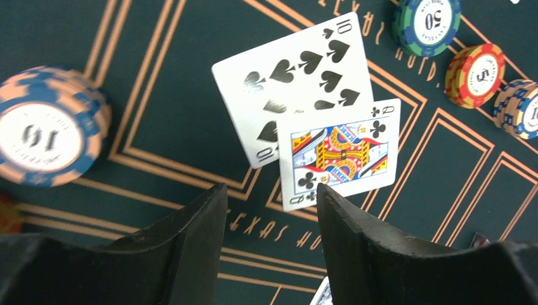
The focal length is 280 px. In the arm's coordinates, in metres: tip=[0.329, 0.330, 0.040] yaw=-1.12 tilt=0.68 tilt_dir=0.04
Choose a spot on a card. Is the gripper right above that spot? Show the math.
Card: at (301, 74)
Where the gripper would land: (259, 191)
Error right in the picture ≈ 0.023 m
Error up in the picture ≈ 0.070 m
Picture right, in the arm's axes = (cos(yaw), sin(yaw)) = (cos(-1.12), sin(-1.12)) = (0.436, -0.900)
Picture up, in the arm's axes = (-sin(yaw), cos(yaw)) = (0.900, 0.436)
Move = error right × picture right + error up × picture up = 0.023 × (0.436, -0.900) + 0.070 × (0.900, 0.436) = (0.073, 0.010) m
Target = tip + move = (0.329, 0.330) + (0.073, 0.010) = (0.402, 0.340) m
Distance to move = √(0.073² + 0.010²) = 0.074 m
Lined up (within 0.02 m)? 0.074 ≥ 0.02, so no
